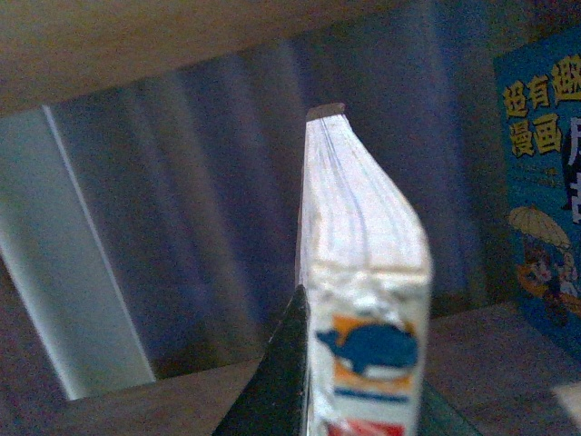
Estimate the distance that separates the surface at x=548, y=210 and the surface at x=455, y=168. A rough figure will do.
=> 16 cm
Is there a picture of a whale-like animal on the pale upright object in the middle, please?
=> Yes, there is.
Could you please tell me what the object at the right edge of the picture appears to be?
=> It appears to be a book with an illustrated cover and Chinese writing.
Which one is less deep in the scene, the surface at x=548, y=210 or the surface at x=119, y=29?
=> The surface at x=119, y=29
Is the blue cartoon cover seen at x=546, y=183 nearer to the point the photo was taken from than the surface at x=101, y=414?
=> Yes
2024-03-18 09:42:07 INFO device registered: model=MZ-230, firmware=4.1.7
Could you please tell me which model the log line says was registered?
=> The registered model is MZ-230.
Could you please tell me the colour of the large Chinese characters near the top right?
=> Mostly yellow.
